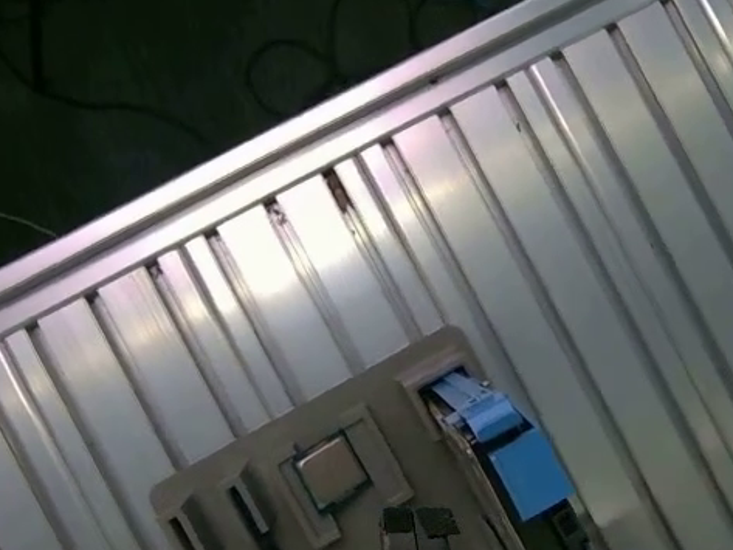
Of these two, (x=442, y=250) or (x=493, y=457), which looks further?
(x=442, y=250)

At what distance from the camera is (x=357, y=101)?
378 mm

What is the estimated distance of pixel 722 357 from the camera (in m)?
0.375

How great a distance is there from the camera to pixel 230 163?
0.374 metres

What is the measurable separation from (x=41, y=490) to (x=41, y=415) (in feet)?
0.144

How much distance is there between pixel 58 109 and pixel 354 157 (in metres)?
1.047

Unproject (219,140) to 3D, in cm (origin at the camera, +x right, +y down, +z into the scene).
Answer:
(-28.6, -26.2, 121.1)

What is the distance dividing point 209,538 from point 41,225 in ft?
3.408

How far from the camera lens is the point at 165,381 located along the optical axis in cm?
36.5

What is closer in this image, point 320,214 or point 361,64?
point 320,214

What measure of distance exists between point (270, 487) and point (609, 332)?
22.4 cm

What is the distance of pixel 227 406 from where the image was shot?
0.367m

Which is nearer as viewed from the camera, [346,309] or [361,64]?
[346,309]

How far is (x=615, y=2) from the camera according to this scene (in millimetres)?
387

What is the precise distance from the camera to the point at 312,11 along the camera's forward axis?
1.234 meters

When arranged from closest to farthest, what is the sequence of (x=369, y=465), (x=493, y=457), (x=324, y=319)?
(x=493, y=457)
(x=369, y=465)
(x=324, y=319)

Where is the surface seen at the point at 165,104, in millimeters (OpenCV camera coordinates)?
(-392, -331, 1211)

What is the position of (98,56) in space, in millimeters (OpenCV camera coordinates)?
(-522, -425, 1212)

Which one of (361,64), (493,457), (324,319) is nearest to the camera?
(493,457)

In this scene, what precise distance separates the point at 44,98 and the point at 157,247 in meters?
1.028

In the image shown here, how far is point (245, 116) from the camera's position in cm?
121.6

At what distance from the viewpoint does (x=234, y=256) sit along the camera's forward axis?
1.218ft

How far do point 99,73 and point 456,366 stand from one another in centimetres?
113.8
